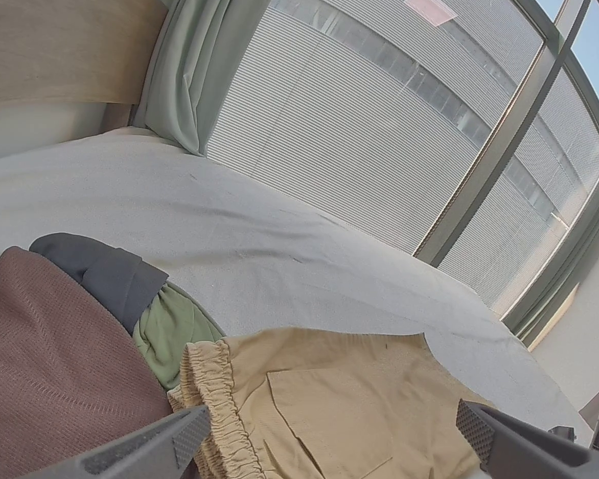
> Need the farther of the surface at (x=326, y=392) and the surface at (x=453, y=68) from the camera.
The surface at (x=453, y=68).
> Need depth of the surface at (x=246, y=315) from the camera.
34.8 centimetres.
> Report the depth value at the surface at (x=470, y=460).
23.4 centimetres.
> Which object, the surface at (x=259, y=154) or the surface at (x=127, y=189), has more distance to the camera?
The surface at (x=259, y=154).
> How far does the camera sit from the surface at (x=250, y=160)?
115.7 centimetres.
